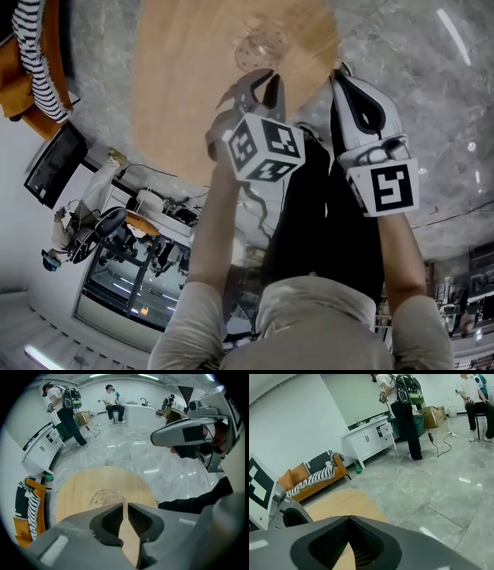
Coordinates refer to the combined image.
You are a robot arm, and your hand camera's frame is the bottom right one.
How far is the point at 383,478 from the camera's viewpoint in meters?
1.247

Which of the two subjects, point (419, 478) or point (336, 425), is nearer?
point (419, 478)

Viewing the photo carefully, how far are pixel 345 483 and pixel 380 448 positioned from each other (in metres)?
0.992

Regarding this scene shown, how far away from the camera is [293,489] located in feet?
3.799

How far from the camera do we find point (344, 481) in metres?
1.602

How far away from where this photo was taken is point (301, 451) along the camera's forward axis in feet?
4.942

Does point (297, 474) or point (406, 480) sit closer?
point (406, 480)

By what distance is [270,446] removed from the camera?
1124 millimetres

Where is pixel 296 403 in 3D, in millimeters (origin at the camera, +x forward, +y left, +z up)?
(1203, 1482, 1467)

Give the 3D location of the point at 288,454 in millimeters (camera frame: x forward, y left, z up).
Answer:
(1380, 1704, 381)

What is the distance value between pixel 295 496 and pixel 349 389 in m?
2.638

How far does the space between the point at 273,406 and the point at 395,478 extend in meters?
2.728

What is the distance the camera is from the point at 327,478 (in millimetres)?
1298

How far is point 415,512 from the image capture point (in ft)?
2.232

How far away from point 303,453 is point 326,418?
3.001 ft

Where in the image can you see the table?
[342,498]

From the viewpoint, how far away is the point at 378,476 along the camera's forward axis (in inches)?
53.27

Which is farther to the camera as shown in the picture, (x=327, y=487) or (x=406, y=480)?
(x=327, y=487)
